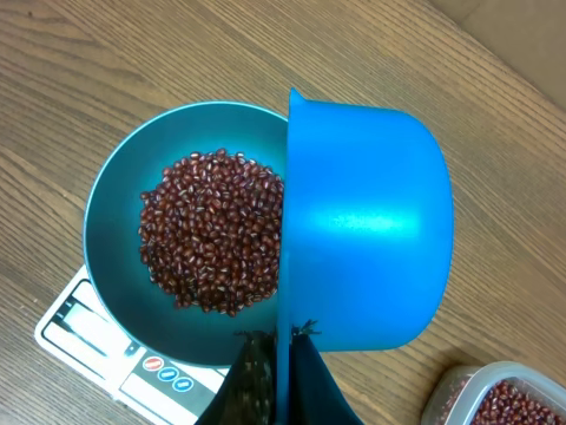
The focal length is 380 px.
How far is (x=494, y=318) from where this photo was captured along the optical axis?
1.223 feet

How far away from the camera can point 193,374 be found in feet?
0.994

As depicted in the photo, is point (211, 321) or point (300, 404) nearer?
point (300, 404)

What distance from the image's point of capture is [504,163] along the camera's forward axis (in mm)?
393

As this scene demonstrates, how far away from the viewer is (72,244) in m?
0.317

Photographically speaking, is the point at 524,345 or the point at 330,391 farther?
the point at 524,345

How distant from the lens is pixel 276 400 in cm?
6.6

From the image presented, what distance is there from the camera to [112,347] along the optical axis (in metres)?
0.298

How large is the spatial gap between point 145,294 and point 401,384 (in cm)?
24.3

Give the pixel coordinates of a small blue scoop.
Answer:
[368,224]

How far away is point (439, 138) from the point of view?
0.383 meters

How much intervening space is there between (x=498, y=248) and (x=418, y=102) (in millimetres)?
168

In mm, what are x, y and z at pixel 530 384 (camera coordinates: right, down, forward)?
(196, 136, 299)

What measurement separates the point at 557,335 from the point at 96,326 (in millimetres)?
433

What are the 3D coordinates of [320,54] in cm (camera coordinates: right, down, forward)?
(3.6, -15.4, 37.1)

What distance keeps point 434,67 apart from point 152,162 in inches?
11.77

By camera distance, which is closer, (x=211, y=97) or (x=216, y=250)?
(x=216, y=250)

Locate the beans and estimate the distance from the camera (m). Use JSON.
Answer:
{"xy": [209, 241], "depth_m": 0.278}

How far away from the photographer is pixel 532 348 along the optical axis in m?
0.376
